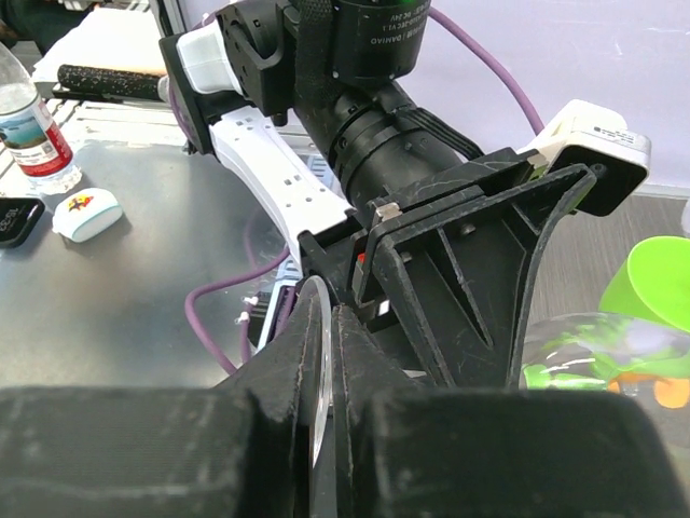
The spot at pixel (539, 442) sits 3.2 cm from the camera.
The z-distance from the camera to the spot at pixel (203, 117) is 48.0 cm.
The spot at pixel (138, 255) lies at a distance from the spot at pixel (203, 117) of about 18.4 cm.
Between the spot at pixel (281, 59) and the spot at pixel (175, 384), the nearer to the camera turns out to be the spot at pixel (281, 59).
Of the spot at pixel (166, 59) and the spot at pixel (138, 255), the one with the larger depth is the spot at pixel (138, 255).
